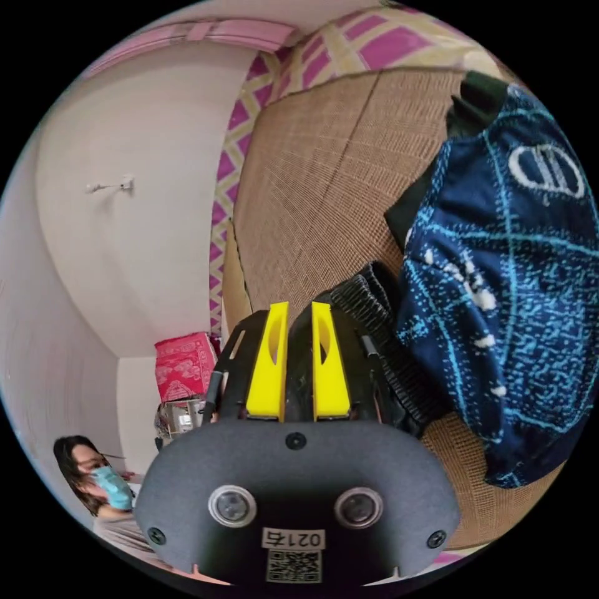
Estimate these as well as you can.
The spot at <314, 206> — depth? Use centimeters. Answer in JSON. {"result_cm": 35.2}
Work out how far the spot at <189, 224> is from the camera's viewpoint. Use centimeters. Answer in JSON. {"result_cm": 123.2}
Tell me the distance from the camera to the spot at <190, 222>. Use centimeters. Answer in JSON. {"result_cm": 122.5}
